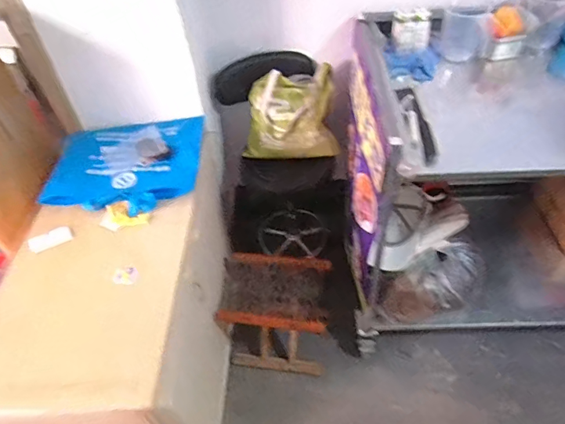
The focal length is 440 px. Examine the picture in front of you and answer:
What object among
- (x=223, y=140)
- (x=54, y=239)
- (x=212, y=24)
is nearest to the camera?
(x=54, y=239)

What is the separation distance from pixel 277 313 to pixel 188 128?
2.074 ft

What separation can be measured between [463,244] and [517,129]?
1.229 feet

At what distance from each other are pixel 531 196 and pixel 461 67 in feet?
2.13

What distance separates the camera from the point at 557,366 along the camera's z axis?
4.953 ft

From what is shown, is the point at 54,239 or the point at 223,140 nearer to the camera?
the point at 54,239

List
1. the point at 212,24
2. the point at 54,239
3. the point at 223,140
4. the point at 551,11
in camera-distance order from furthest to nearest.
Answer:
the point at 223,140, the point at 212,24, the point at 551,11, the point at 54,239

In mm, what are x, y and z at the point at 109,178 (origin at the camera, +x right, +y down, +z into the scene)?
(-470, -92, 1198)

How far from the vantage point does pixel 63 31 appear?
3.844 feet

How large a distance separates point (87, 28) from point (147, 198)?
1.578ft

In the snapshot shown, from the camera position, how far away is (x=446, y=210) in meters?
1.54

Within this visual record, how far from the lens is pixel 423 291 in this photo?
1360 millimetres

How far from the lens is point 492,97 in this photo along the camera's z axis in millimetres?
1294

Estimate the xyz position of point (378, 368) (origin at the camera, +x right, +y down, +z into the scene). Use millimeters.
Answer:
(328, 534, 1505)

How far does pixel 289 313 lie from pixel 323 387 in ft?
1.01

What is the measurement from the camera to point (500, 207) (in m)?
1.73

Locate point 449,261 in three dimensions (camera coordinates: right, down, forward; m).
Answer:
(0.508, 0.149, 1.338)

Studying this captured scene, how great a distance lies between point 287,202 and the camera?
175.8 centimetres

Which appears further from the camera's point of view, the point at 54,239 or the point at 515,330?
the point at 515,330

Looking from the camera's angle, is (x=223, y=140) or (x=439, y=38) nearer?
(x=439, y=38)

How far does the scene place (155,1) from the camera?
111.4 centimetres

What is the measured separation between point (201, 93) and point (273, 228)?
2.187 feet

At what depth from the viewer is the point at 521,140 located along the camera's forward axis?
1324 mm
